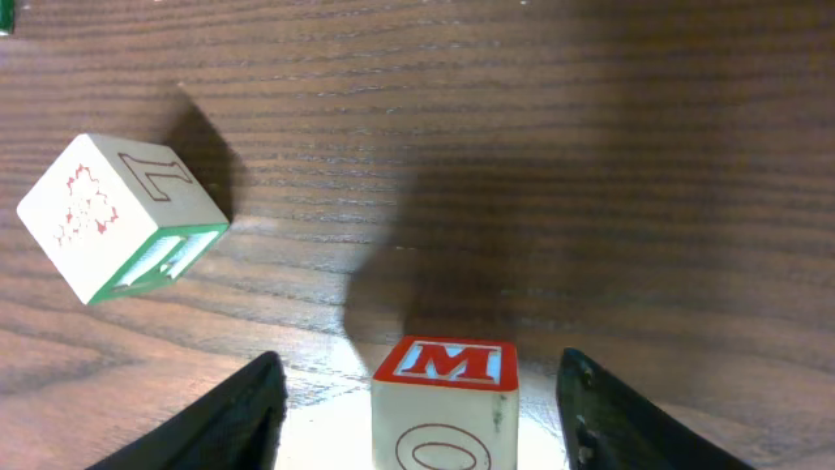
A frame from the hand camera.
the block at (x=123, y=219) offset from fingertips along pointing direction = 2 cm
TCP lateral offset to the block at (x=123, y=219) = left by 7 cm
